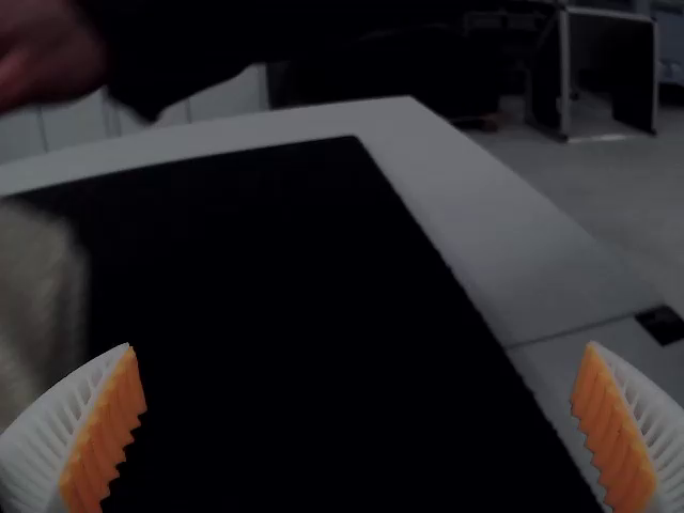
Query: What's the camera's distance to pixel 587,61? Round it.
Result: Estimated at 148 inches.
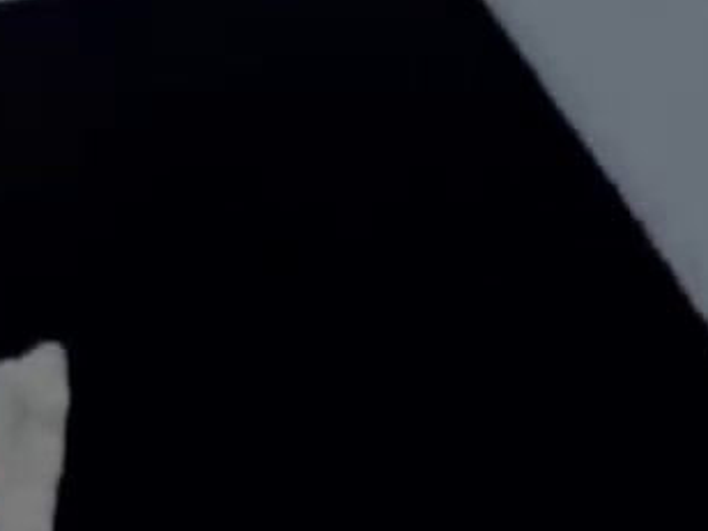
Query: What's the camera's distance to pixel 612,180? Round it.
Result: Estimated at 24 inches.
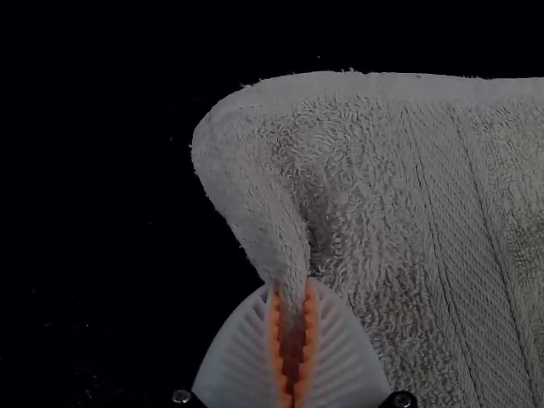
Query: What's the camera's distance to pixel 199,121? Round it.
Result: Estimated at 5 inches.
